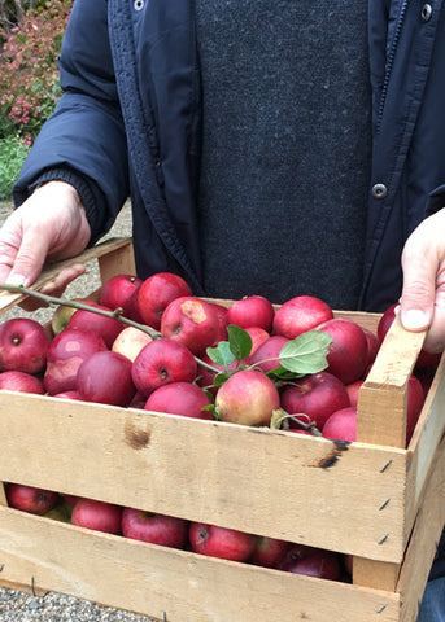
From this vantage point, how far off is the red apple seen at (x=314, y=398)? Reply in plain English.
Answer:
The depth is 101.8 centimeters.
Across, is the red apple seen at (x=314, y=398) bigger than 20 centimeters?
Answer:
no
